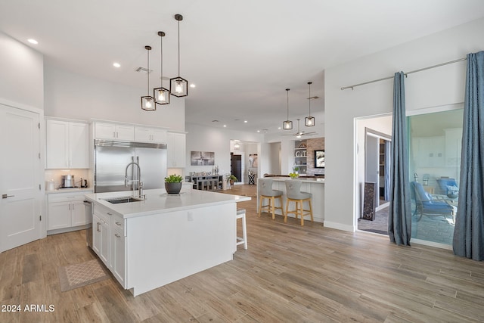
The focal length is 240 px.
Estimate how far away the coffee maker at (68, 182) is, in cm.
479.3
